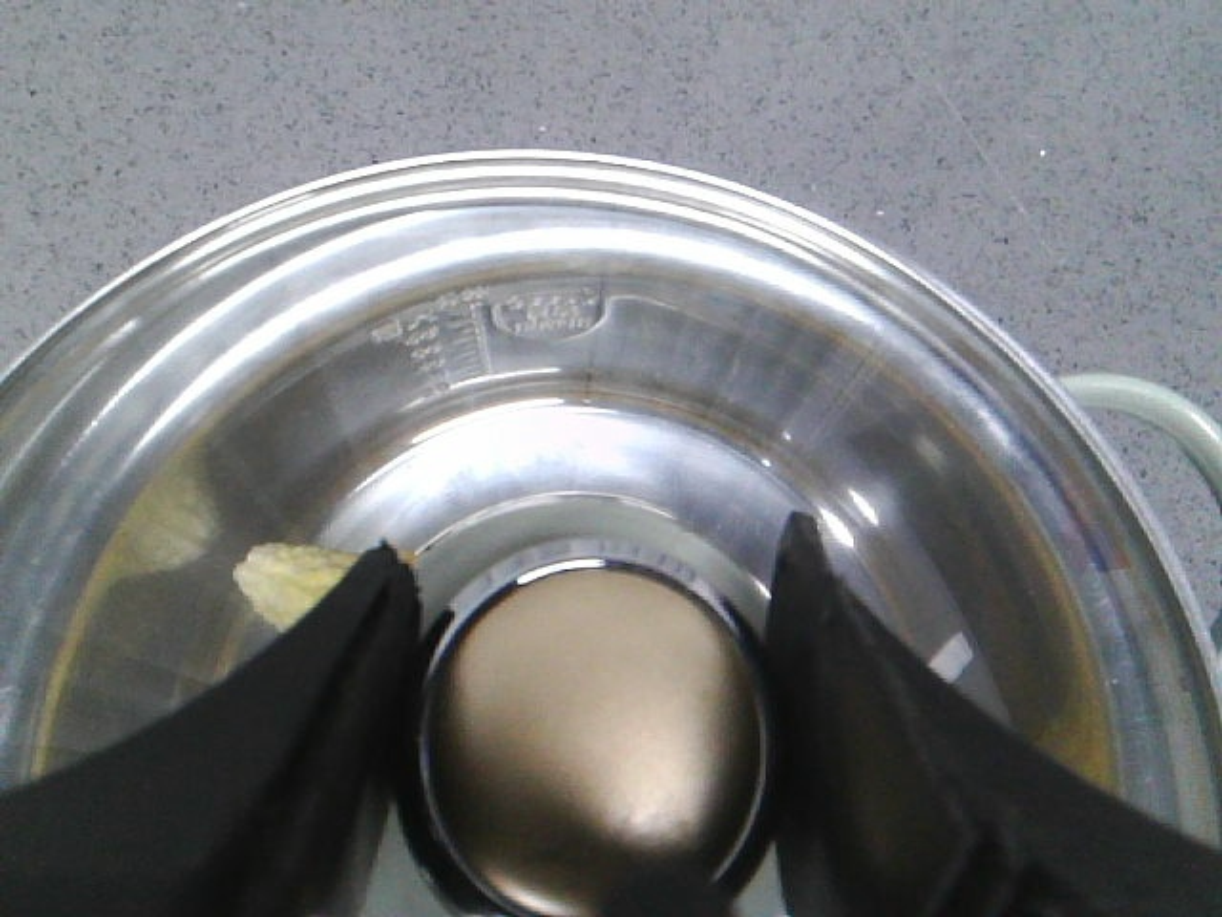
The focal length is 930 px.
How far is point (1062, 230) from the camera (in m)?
0.37
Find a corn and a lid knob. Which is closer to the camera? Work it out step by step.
Corn: at (296, 579), depth ≈ 22.9 cm
Lid knob: at (596, 734), depth ≈ 10.0 cm
Depths: 10.0 < 22.9
Answer: lid knob
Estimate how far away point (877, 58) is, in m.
0.39
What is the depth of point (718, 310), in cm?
21.6
